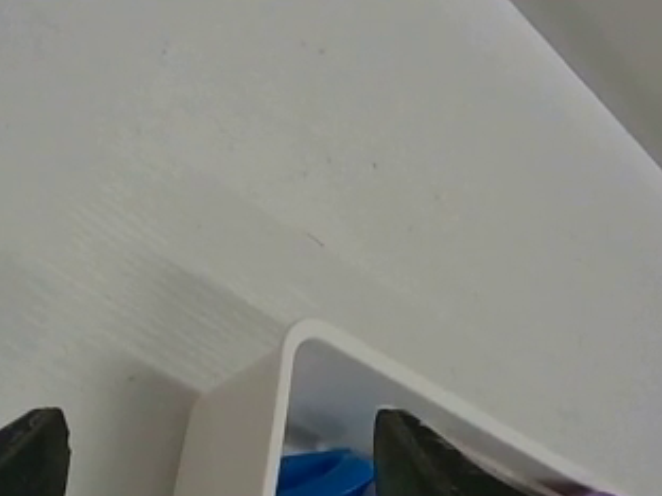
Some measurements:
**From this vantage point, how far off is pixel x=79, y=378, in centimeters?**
Maybe 25.1 centimeters.

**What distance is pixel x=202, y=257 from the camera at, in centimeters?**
Around 30.5 centimeters.

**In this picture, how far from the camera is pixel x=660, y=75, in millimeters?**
Approximately 629 millimeters.

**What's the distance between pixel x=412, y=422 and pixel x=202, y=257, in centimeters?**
My estimate is 18.3 centimeters.

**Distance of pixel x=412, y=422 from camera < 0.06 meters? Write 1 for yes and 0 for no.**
0

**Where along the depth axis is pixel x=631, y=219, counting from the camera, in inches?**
23.2 inches or so.

